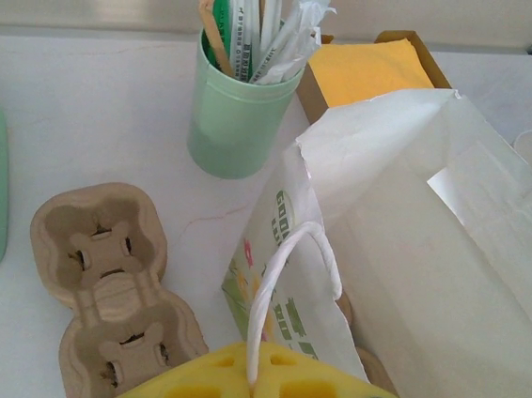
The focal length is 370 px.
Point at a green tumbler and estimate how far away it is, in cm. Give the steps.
Position in the image: (237, 114)
Edge pixels: (192, 98), (276, 130)
Size in the image = √((276 − 192)² + (130 − 98)²) = 90 px
True size ≈ 9.5 cm
Distance from the camera = focal length × true size / size in the image = 370 × 9.5 / 90 = 39.1 cm
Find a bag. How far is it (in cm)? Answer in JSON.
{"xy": [430, 206], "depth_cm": 23.4}
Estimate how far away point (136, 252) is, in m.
0.354
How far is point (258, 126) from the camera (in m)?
0.376
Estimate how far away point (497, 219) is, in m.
0.197
